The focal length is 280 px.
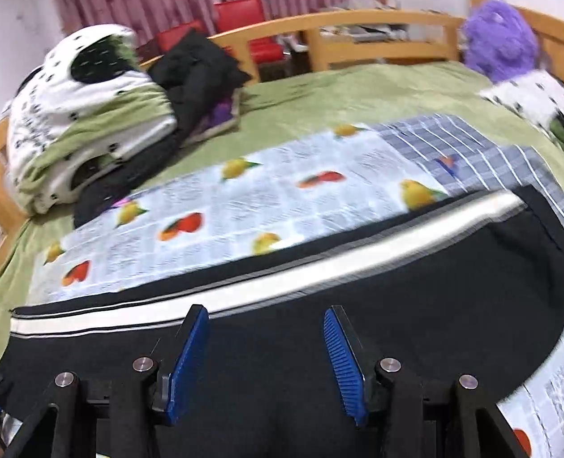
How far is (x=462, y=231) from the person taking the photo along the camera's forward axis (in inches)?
11.71

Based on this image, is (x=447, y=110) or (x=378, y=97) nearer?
(x=447, y=110)

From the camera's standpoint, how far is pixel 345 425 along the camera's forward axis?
0.588 ft

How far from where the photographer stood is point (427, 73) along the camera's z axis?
2.724 feet

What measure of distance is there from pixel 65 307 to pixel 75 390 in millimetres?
435

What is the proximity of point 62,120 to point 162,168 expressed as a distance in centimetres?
30.9

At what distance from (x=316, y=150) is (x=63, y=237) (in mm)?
636

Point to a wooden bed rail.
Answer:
(373,26)

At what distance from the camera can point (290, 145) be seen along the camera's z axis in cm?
55.5

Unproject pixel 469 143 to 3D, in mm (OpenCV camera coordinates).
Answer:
(395, -183, 463)

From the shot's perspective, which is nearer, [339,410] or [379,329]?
[339,410]

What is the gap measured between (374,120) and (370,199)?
0.991 ft

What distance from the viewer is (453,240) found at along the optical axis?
295 millimetres

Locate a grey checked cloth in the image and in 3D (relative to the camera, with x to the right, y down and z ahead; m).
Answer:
[475, 147], at (0.397, -0.170, 0.445)

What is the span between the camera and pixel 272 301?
29.9cm

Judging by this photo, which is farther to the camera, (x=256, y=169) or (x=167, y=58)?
(x=167, y=58)

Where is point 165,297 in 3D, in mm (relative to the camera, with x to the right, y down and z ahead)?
(-152, 88, 331)

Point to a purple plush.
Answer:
(499,39)

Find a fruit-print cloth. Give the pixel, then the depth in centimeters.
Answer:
(243, 201), 46.2 centimeters

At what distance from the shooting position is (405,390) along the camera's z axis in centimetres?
6.3

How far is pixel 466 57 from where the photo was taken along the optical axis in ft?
2.813
